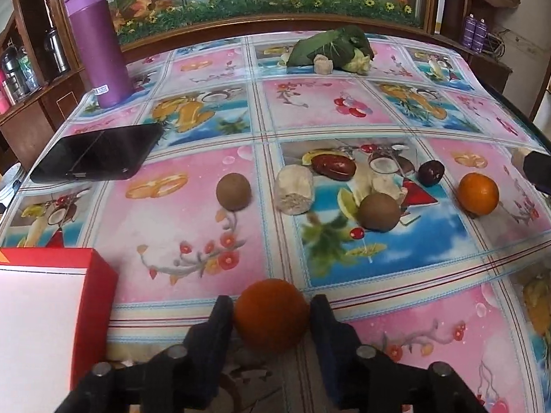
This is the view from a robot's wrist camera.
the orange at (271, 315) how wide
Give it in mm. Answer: Looks like 32 millimeters.
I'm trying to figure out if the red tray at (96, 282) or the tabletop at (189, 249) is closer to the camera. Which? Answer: The red tray is nearer the lens.
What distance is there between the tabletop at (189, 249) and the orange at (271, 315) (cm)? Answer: roughly 7.7 centimeters
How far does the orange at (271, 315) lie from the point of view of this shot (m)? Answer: Roughly 0.101 meters.
